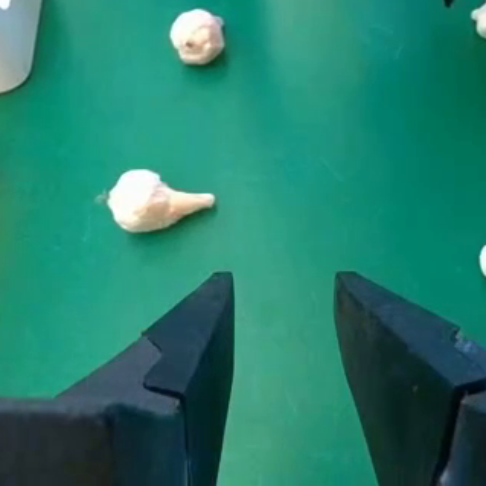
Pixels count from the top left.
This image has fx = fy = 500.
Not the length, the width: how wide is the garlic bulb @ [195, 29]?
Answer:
That'd be about 44 mm.
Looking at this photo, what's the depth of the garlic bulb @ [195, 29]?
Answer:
That's 406 mm.
